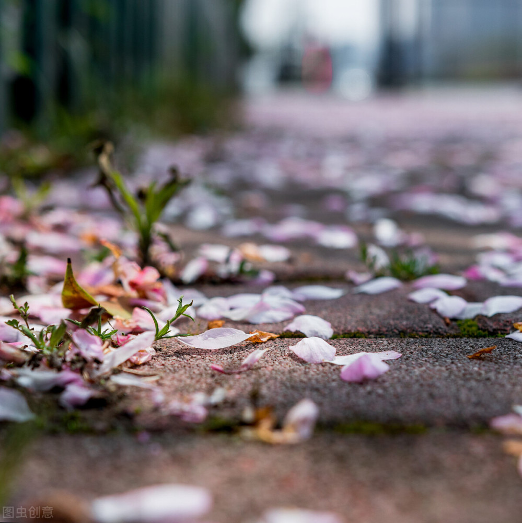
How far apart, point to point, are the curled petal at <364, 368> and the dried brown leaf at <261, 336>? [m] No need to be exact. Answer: 0.04
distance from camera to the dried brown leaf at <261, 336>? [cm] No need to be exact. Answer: 30
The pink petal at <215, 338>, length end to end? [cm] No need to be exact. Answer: 2
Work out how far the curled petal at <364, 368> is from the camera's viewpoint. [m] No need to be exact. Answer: 0.27
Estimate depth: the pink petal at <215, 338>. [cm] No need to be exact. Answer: 29
